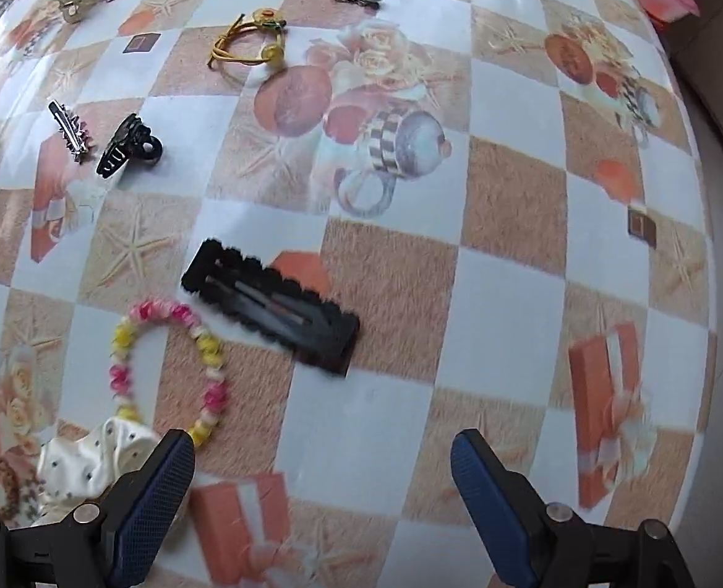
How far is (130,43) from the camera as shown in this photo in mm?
195

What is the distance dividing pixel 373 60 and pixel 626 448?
0.878 ft

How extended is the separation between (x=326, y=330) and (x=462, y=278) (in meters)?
0.069

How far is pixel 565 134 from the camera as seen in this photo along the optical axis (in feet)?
0.650

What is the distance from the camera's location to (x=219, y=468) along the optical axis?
0.516ft

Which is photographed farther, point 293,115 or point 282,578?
point 293,115

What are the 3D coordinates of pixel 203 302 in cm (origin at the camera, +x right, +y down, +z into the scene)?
(-7.4, 0.3, 16.9)

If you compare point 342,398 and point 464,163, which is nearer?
point 342,398

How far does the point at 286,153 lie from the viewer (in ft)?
0.604

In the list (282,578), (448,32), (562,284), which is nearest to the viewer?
(282,578)

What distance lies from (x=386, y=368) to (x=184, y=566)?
151 millimetres

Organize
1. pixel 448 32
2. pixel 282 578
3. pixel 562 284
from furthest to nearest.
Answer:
pixel 448 32 → pixel 562 284 → pixel 282 578

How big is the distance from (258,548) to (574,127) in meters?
0.303

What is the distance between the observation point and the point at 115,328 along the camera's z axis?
0.165 metres

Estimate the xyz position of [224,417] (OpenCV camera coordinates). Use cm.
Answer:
(-6.3, 5.7, 16.2)

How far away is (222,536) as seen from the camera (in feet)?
0.496

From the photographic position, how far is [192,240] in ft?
0.571

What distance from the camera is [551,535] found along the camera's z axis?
6.2 cm

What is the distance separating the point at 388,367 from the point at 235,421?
2.96 inches

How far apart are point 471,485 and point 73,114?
30.3 cm

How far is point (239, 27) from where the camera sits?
0.194m

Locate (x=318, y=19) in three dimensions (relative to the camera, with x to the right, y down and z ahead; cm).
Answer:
(-2.2, -18.3, 20.3)

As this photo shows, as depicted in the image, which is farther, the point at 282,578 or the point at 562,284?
the point at 562,284
